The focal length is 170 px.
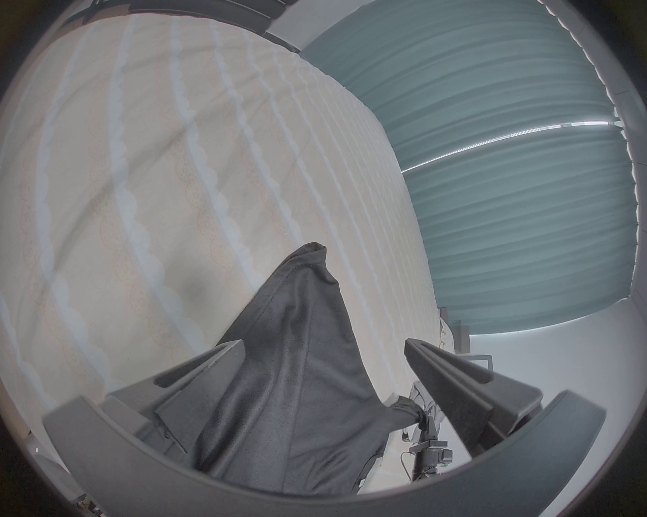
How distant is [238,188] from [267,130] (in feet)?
0.362

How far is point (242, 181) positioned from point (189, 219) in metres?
0.071

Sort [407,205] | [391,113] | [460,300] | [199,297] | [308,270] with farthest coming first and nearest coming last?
[460,300] → [391,113] → [407,205] → [308,270] → [199,297]

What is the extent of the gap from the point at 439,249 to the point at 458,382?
5.145 ft

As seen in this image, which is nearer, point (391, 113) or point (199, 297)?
point (199, 297)

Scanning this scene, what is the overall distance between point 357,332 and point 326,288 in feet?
0.388

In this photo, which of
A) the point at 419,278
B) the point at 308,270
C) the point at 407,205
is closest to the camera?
the point at 308,270

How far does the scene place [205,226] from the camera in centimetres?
13.5

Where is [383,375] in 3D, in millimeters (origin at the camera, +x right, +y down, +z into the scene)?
(137, 264, 337)

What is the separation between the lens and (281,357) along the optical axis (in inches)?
6.38

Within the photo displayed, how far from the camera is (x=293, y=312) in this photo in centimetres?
18.5

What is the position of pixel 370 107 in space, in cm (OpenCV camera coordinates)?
(39.2, -122.1, 111.9)

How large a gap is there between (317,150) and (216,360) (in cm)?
33.2

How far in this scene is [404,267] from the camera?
57.6 centimetres

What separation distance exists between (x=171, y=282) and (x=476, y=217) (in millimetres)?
1622

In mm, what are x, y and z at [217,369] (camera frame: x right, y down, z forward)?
(-48, 52, 65)

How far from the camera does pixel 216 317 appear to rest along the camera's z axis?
13.1cm

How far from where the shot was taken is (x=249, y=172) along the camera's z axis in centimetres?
17.6

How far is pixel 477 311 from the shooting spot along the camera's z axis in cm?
127.7

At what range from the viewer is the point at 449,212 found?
115.2 cm

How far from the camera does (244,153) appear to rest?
0.172m

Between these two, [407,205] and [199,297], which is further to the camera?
[407,205]

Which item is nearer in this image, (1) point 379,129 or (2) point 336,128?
(2) point 336,128
